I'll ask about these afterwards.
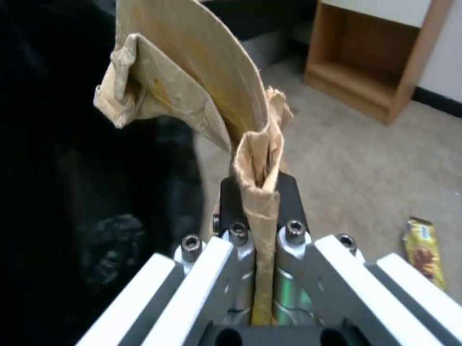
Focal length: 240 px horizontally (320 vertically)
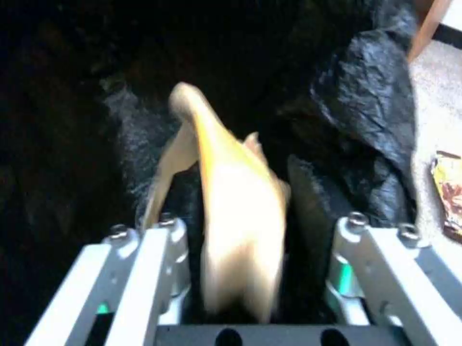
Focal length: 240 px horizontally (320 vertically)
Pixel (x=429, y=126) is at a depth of 25.3 inches.
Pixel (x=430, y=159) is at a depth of 22.3 inches.
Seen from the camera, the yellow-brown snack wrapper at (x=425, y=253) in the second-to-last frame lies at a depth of 20.7 inches.
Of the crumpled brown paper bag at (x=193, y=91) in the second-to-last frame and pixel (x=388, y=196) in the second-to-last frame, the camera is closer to the crumpled brown paper bag at (x=193, y=91) in the second-to-last frame.
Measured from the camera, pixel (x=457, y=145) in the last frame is 23.7 inches away.
